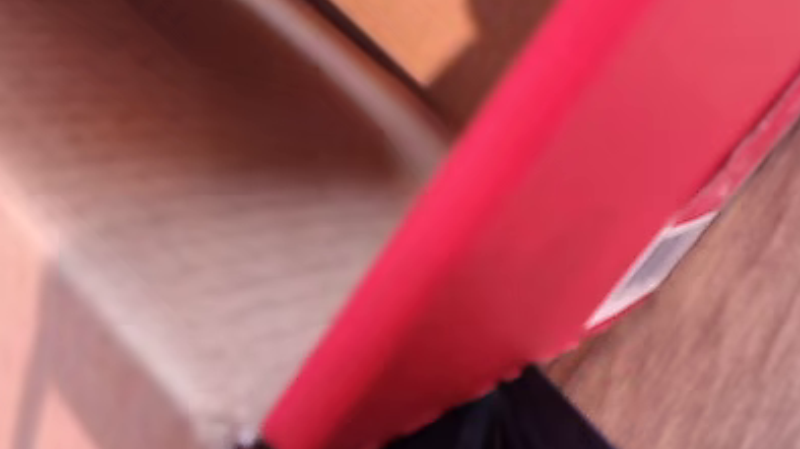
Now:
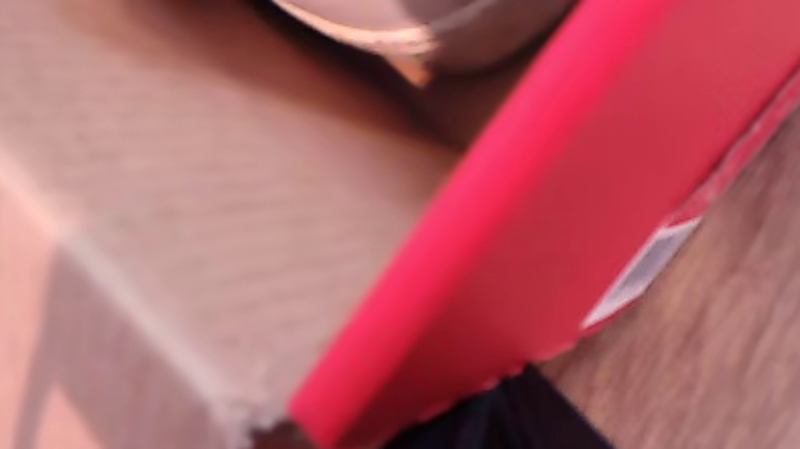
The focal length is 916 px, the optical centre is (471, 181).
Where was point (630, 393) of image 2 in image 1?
[647, 385]
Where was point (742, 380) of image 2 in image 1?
[760, 374]
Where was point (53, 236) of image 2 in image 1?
moved
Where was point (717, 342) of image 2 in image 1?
[736, 335]
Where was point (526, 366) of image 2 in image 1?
on the gripper
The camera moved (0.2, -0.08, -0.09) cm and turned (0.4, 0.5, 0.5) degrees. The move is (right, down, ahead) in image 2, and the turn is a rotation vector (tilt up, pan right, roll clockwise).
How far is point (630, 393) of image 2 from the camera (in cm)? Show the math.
Same point in image 1: (647, 385)
Lens distortion: small
Without the rotation = (647, 385) rotated by (-0.4, -0.5, -0.5) degrees = (641, 390)
Shift in x = 641 - 630 = 11 px
Pixels from centre = 641 - 471 = 170 px
Depth = (focal length * move right - pixels from centre * move ahead) / shift = (916 * 0.2 - 170 * (-0.09)) / 11 = (183.2 - (-15.3)) / 11 = 198.5 / 11 = 18.0 cm
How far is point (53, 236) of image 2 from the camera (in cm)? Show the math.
Same point in image 1: it moved, so can't triangulate
Depth ~ 8.6 cm
